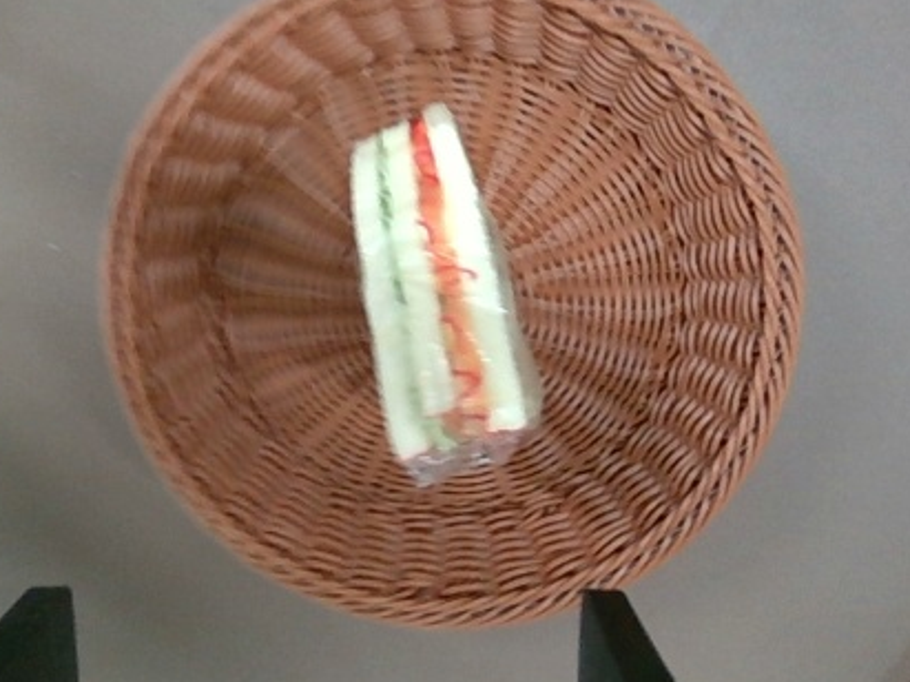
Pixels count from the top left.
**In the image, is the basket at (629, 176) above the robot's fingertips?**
Yes.

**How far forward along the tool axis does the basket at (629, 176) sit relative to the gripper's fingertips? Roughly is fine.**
Approximately 0.23 metres.

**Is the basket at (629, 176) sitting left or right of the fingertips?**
My answer: right.

